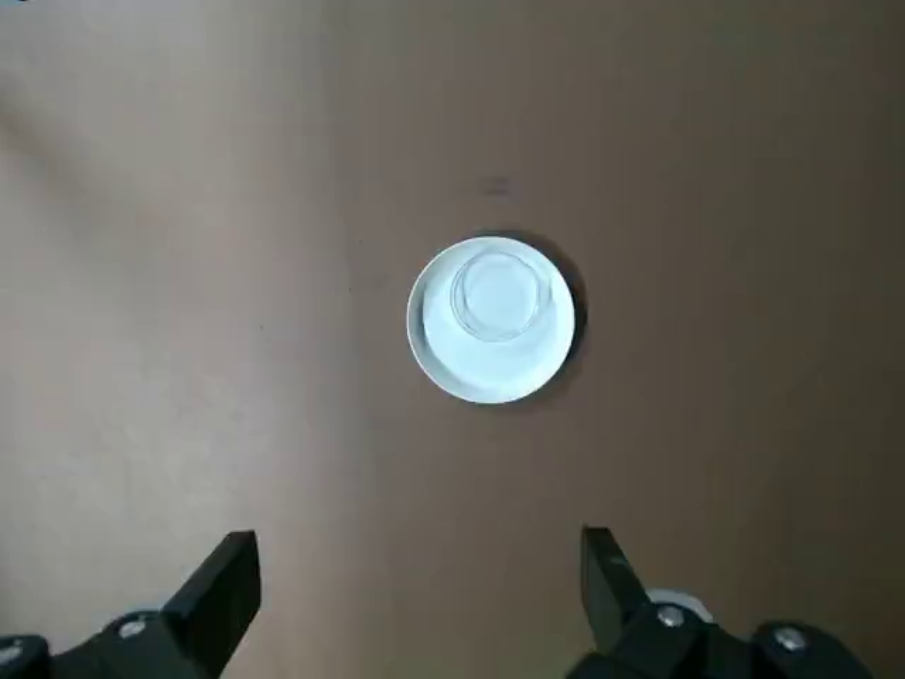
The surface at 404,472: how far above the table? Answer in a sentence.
Relative to the table, the height of the surface at 404,472 is 0 centimetres.

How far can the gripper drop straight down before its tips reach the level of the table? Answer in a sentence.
The fingertips are 47 centimetres off the table.

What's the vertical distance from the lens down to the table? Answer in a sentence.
The lens's height over the table is 62 centimetres.

